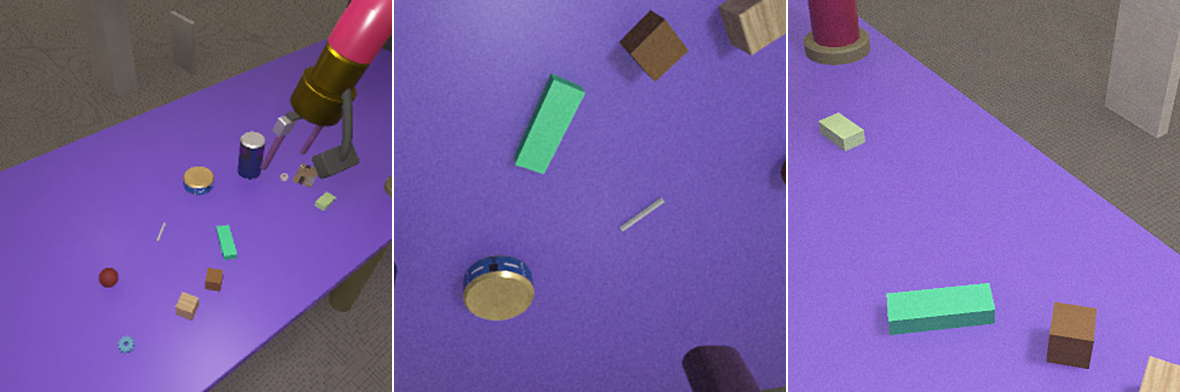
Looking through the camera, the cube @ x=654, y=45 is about 33.4cm away.
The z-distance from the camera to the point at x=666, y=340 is 64.3cm.
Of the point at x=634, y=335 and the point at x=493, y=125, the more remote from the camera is the point at x=634, y=335.
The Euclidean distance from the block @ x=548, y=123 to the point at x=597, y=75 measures 6.1cm.
